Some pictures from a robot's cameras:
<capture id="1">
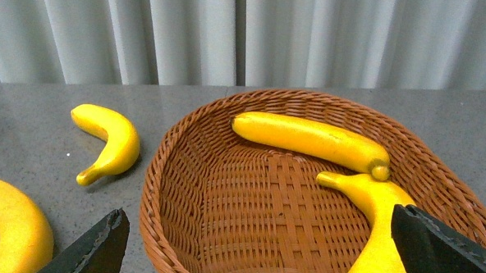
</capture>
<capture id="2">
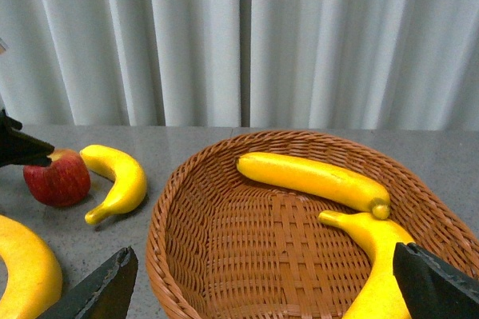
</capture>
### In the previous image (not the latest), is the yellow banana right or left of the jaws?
Right.

